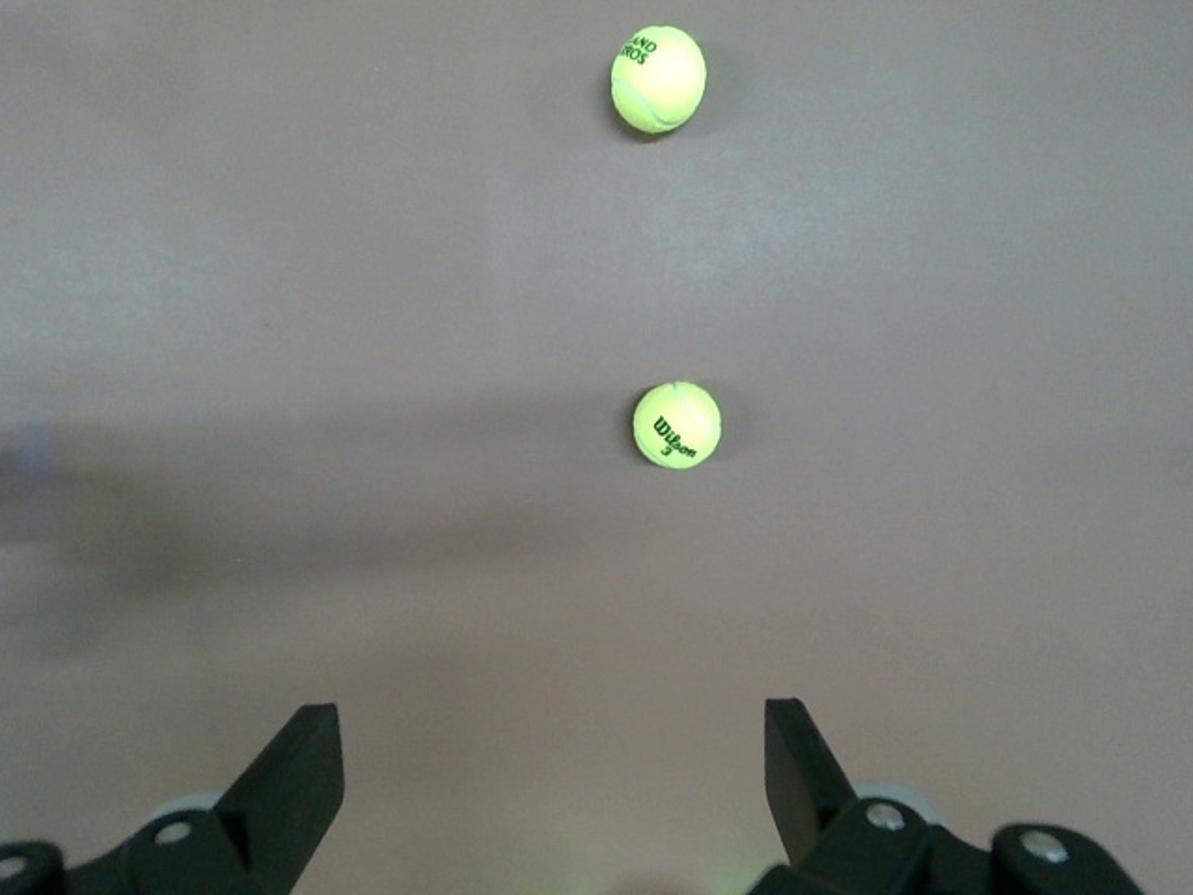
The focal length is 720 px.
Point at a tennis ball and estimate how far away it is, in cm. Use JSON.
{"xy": [660, 60], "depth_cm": 48.6}
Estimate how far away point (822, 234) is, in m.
0.568
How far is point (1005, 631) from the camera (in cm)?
63.8
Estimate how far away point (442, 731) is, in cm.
66.6
